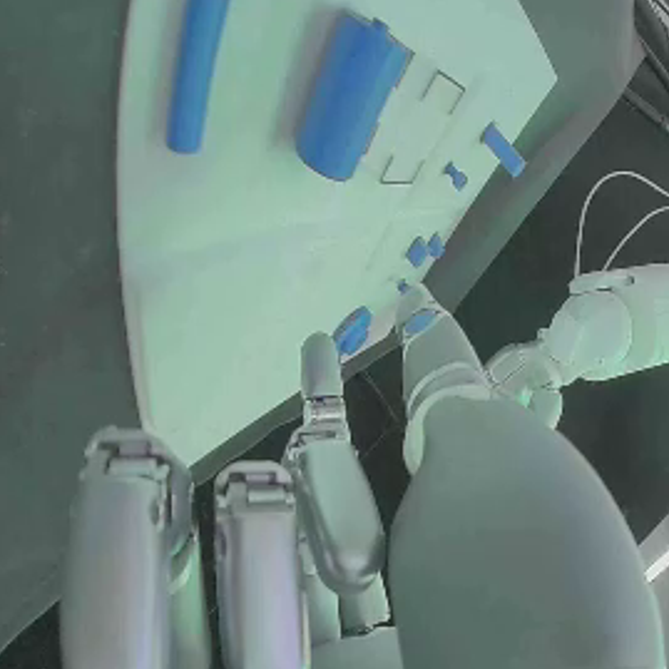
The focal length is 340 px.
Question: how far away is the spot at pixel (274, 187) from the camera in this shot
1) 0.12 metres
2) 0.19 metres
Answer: 2

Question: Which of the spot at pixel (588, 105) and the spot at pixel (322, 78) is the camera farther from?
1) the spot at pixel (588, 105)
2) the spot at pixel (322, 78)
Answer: 1

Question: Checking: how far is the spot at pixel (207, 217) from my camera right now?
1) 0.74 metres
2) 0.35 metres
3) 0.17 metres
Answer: 3

